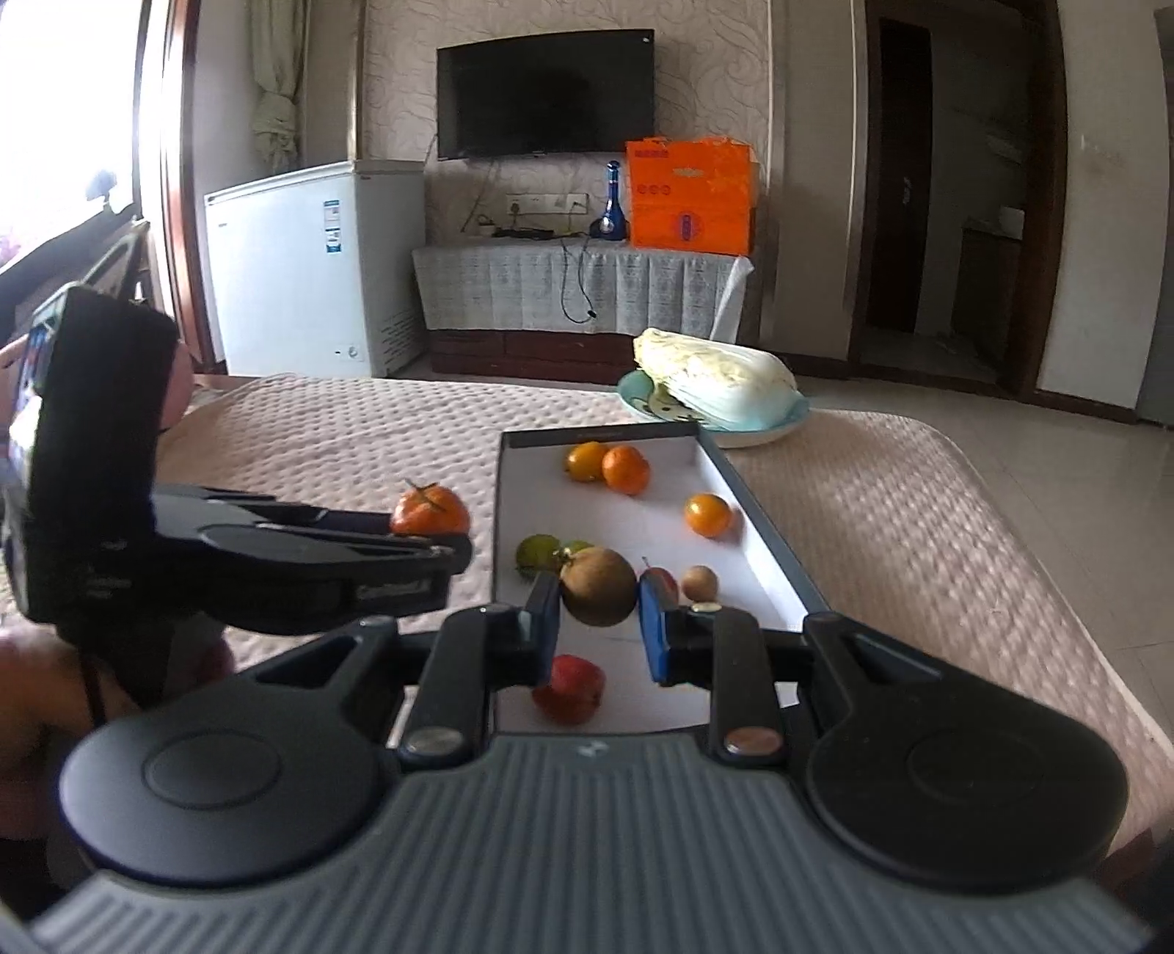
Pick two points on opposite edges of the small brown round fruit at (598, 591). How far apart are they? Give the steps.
True span ≈ 2.0 cm
Endpoints: (598, 547), (598, 627)
Span in the image = 627 - 547 = 80 px
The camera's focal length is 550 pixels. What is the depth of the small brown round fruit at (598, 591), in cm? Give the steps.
Distance from the camera = focal length * true span / span in the image = 550 * 2.0 / 80 = 13.8 cm
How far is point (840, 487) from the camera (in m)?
0.45
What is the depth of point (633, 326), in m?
1.85
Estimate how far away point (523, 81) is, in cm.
180.7
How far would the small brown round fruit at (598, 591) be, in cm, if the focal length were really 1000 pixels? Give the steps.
Distance from the camera = focal length * true span / span in the image = 1000 * 2.0 / 80 = 25.0 cm
